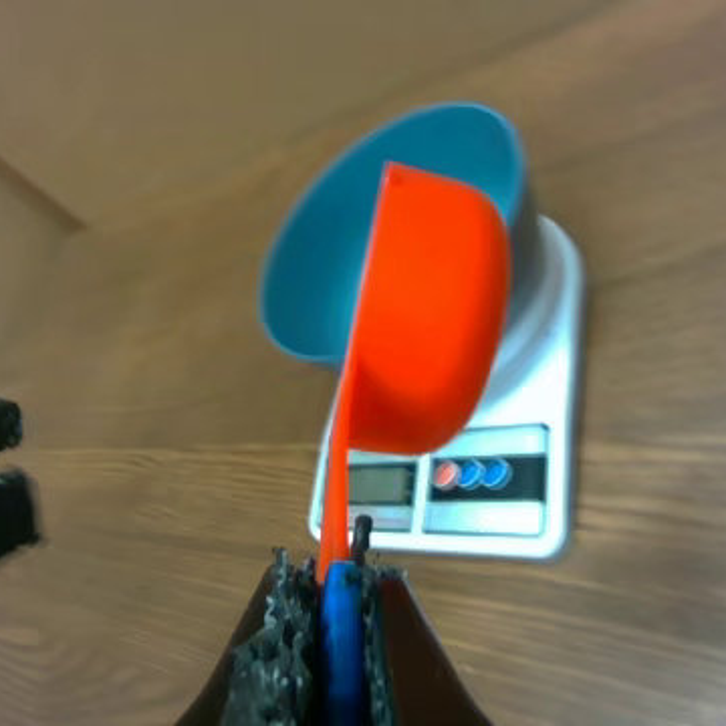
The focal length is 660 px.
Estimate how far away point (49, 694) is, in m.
0.480
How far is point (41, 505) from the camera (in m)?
0.633
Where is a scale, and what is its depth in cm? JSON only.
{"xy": [474, 497], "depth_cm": 33.1}
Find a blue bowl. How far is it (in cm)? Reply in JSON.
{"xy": [452, 140], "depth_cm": 38.7}
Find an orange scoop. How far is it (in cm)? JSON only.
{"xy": [434, 279], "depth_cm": 11.7}
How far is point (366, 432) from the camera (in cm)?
12.0
